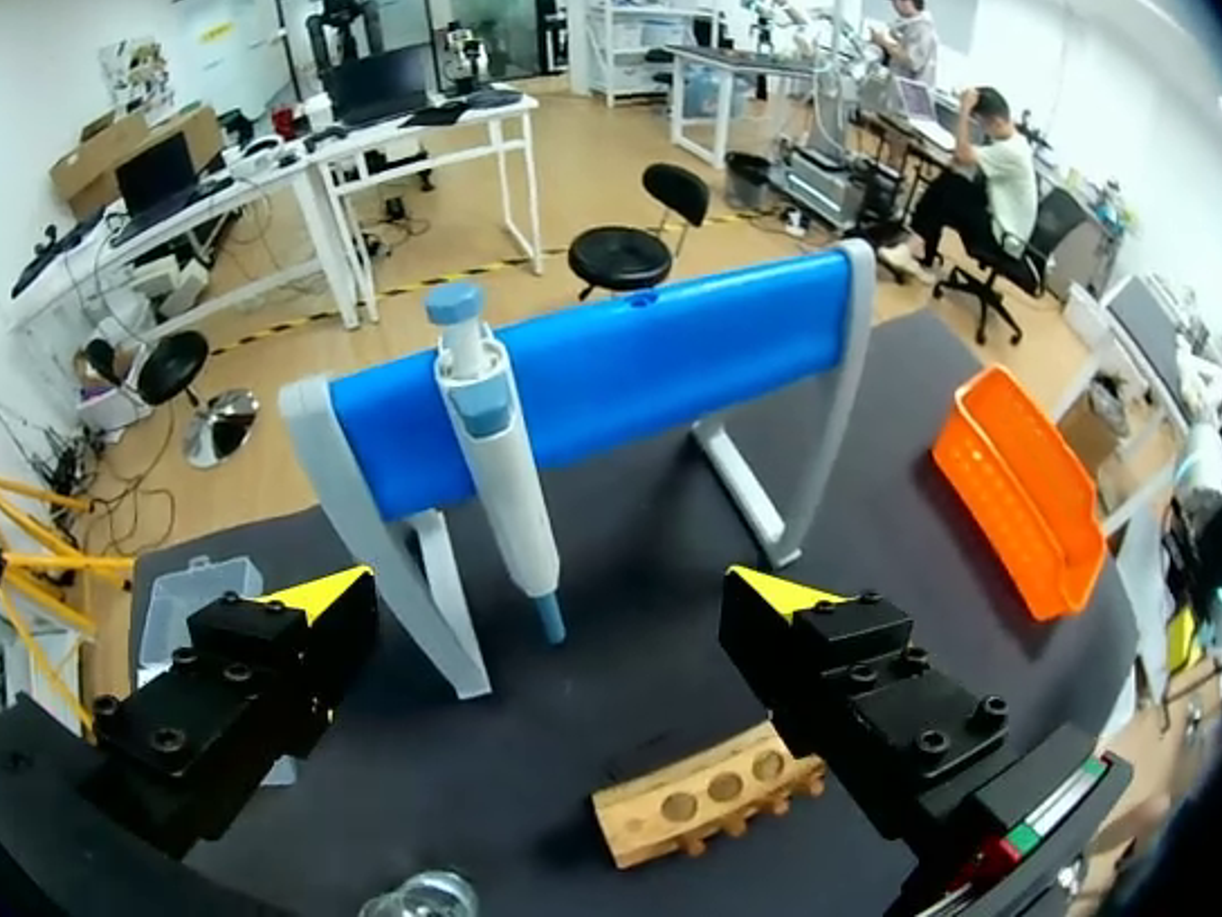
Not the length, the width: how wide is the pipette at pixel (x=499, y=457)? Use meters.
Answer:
0.023m.
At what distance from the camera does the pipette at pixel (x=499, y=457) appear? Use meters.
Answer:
0.161m.
